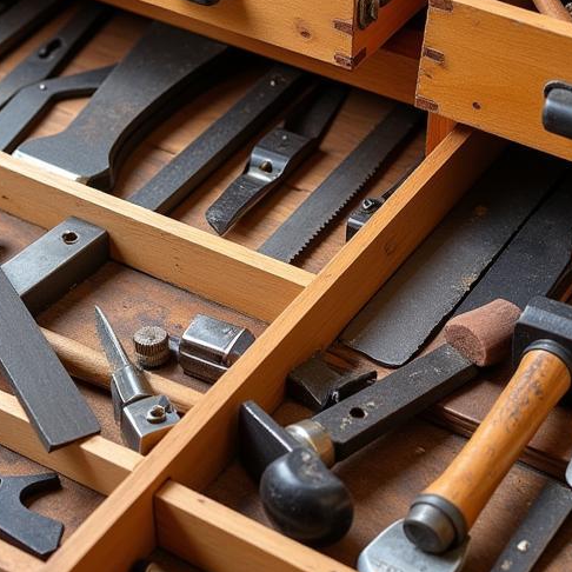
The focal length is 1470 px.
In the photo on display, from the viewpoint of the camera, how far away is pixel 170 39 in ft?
6.25

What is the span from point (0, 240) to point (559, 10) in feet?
2.21

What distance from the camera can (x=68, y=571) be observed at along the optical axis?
1.20m

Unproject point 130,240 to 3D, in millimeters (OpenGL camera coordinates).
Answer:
(-173, 50, -1626)

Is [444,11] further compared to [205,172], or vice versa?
[205,172]

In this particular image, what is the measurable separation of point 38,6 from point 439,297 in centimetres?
78

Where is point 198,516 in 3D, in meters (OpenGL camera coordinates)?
(-0.07, -0.19, -1.26)

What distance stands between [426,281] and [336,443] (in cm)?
27

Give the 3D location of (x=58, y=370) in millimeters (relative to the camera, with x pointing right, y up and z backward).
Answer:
(-225, -83, -1451)

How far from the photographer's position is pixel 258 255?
60.9 inches

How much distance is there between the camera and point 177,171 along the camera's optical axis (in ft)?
5.69

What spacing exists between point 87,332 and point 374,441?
0.34m

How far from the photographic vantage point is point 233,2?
5.22 feet

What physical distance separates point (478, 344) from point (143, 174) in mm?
519

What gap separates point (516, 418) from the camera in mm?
1323

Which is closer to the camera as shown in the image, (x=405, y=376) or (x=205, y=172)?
(x=405, y=376)

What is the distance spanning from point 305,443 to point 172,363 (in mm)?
261

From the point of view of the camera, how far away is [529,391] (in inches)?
52.8

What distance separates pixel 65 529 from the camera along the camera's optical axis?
1.37 m

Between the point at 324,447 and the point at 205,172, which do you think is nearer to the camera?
the point at 324,447

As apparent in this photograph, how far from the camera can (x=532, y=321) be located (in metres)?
1.40
